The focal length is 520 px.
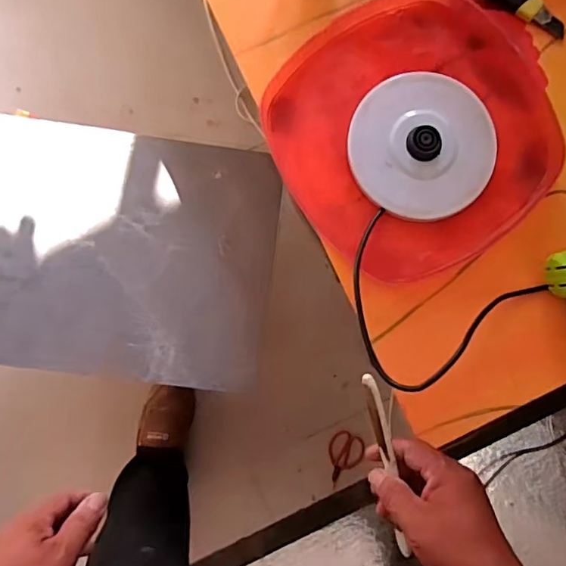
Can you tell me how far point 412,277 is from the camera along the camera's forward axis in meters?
0.549

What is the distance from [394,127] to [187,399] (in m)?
0.729

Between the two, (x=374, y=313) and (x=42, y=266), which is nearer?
(x=374, y=313)

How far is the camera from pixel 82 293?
791mm

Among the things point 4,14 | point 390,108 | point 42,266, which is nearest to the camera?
point 390,108

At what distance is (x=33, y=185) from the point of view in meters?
0.806

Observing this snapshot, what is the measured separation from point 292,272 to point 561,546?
828mm

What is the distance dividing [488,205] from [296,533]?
82.6cm

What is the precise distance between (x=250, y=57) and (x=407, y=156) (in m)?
0.202

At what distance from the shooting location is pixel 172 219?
0.793m

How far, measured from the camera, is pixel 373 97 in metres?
0.550

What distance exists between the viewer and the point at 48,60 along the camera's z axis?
1.149 meters

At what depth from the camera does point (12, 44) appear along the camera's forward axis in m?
1.143

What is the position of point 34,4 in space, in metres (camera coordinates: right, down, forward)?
(-0.499, -0.567, 1.149)

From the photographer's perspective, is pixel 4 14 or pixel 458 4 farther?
pixel 4 14

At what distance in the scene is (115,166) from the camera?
0.797 m

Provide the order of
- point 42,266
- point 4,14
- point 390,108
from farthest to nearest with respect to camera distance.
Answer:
point 4,14, point 42,266, point 390,108

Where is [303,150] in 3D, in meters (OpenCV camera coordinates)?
(0.025, -0.142, 0.565)

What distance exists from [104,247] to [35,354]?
18.7 cm

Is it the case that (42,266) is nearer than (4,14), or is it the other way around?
(42,266)

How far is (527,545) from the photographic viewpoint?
100.8 centimetres

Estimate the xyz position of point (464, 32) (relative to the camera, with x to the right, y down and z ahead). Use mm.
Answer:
(204, -276, 564)

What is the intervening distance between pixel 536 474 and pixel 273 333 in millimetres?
677
